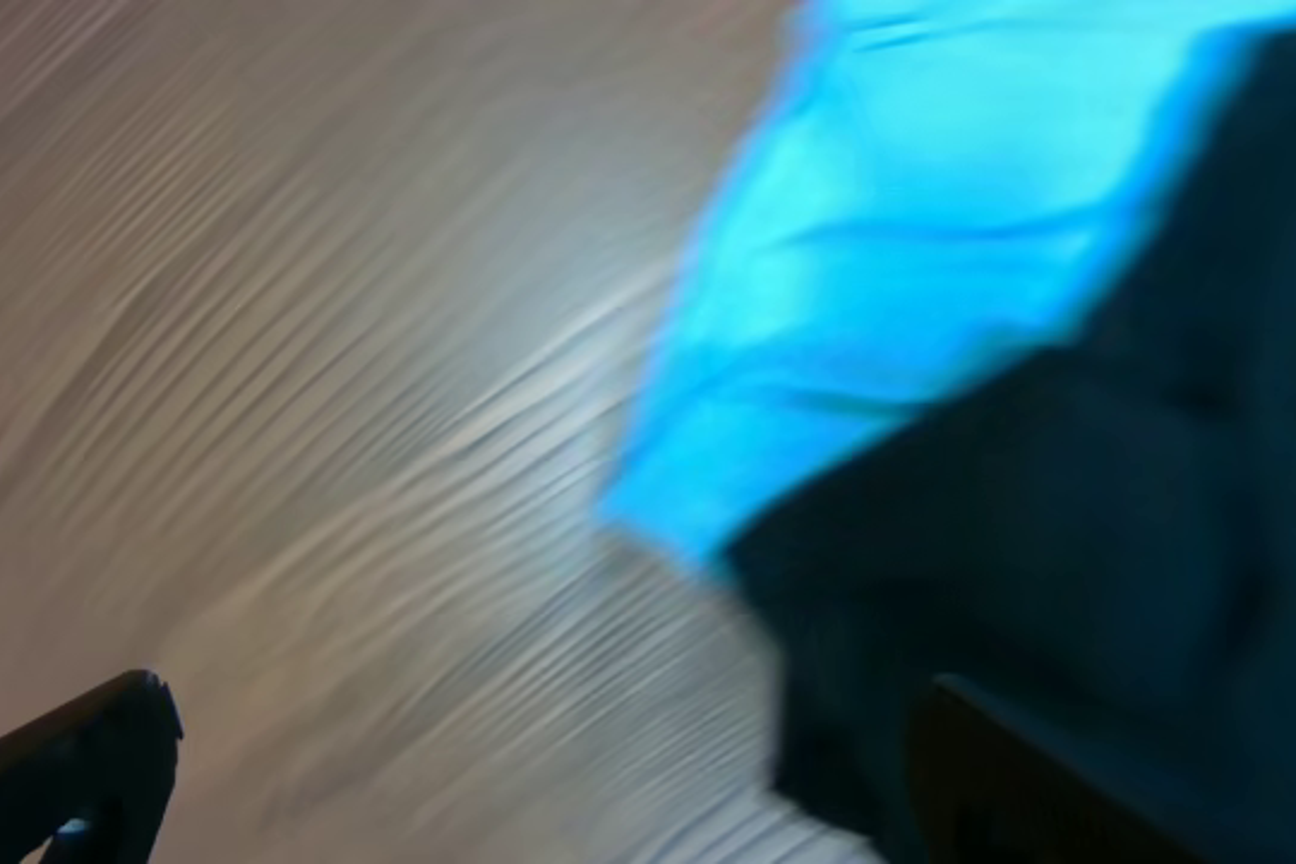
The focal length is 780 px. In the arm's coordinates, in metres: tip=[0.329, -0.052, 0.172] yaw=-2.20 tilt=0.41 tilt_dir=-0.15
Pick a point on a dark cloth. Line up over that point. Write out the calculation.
Dark cloth: at (1054, 550)
Going straight down, the gripper lands at: (641, 496)
Offset right in the image ~ 0.127 m
Offset up in the image ~ -0.010 m
Image right, in the arm's axes = (cos(yaw), sin(yaw)) = (cos(-2.20), sin(-2.20)) = (-0.589, -0.808)
Image up, in the arm's axes = (-sin(yaw), cos(yaw)) = (0.808, -0.589)
Move = offset right * image right + offset up * image up = 0.127 * (-0.589, -0.808) + (-0.010) * (0.808, -0.589) = (-0.083, -0.097) m
Goal = tip + move = (0.329, -0.052) + (-0.083, -0.097) = (0.246, -0.149) m
Distance to move = sqrt((-0.083)**2 + (-0.097)**2) = 0.128 m
Lined up to begin with (within 0.02 m)? 0.128 >= 0.02, so no
